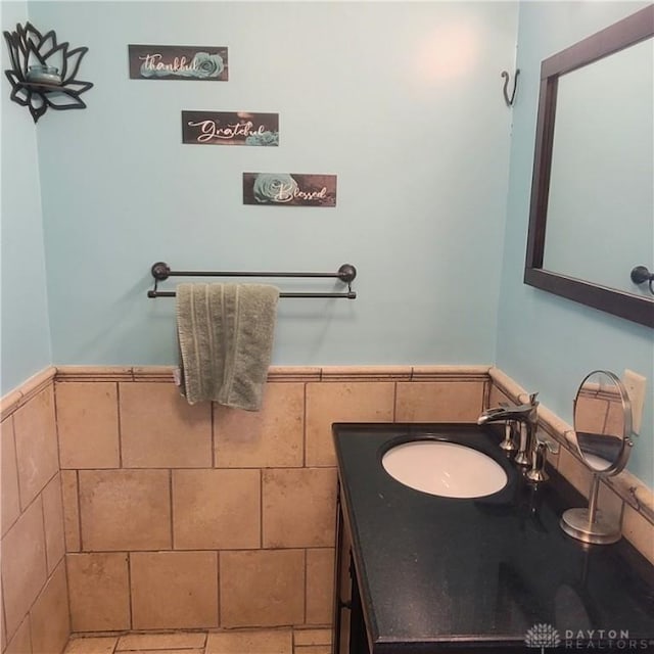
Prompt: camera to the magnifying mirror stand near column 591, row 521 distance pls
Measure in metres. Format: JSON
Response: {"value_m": 1.832}

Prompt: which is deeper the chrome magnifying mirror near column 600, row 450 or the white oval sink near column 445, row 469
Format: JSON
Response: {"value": "white oval sink"}

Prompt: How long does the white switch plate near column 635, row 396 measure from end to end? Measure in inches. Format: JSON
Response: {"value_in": 4.9}

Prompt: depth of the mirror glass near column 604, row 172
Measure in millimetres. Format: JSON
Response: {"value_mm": 1912}

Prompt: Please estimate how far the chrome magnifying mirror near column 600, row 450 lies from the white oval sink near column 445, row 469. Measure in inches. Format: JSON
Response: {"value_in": 21.5}

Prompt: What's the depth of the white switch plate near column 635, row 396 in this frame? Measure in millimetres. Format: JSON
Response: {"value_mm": 1790}

